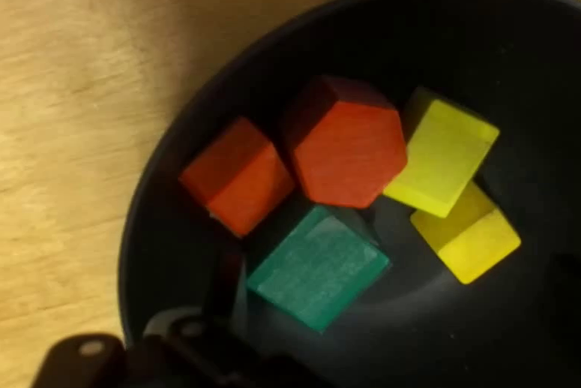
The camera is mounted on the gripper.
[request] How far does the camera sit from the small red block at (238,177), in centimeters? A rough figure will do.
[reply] Approximately 17 centimeters
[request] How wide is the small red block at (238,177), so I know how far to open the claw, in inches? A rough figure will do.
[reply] Approximately 1 inch
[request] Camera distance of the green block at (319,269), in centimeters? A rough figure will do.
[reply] Approximately 19 centimeters
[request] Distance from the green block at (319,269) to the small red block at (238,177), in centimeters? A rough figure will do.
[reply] Approximately 5 centimeters
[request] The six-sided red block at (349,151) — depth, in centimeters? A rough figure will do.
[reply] Approximately 17 centimeters
